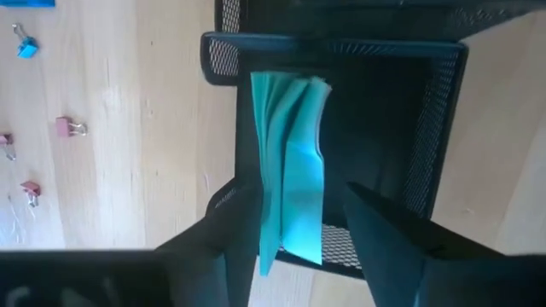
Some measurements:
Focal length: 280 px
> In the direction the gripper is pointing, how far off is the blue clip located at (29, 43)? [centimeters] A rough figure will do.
Roughly 13 cm
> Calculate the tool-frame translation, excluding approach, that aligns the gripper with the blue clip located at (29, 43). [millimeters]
194 mm to the left, then 61 mm up
